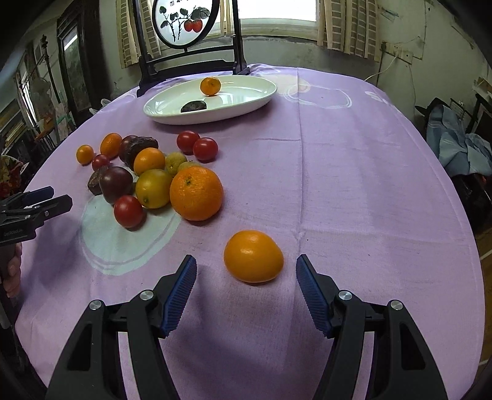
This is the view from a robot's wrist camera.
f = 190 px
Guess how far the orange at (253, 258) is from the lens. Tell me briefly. The depth of the orange at (253, 258) is 10.8 centimeters.
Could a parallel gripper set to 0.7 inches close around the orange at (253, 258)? no
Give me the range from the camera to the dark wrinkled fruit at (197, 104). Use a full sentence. The range from the camera to the dark wrinkled fruit at (197, 104) is 25.8 centimeters.
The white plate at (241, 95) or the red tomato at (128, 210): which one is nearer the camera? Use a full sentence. Comparing the white plate at (241, 95) and the red tomato at (128, 210), the smaller distance from the camera belongs to the red tomato.
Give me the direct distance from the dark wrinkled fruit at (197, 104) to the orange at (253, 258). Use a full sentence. The 3D distance between the dark wrinkled fruit at (197, 104) and the orange at (253, 258) comes to 25.8 centimeters.
